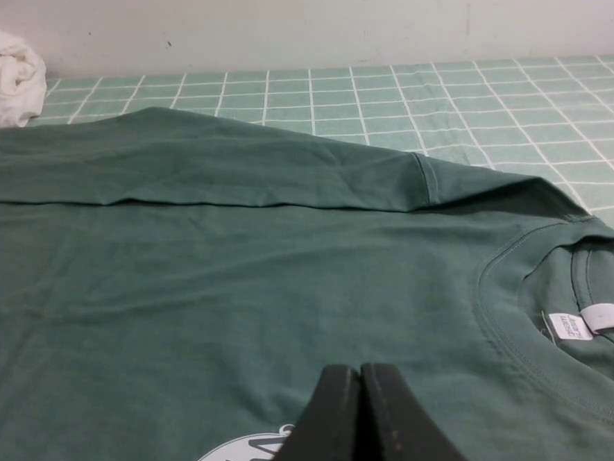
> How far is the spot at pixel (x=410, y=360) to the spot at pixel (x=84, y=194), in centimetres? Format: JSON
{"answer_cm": 30.1}
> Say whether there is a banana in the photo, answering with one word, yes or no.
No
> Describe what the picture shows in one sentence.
A dark green shirt with white tags inside its neckline is spread out on a surface with a light green and white grid, with a black gripper at the bottom edge and a piece of white fabric in the top left corner.
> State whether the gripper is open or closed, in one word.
Closed
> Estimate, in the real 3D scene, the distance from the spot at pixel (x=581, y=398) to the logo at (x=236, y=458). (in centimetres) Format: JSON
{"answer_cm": 16.9}
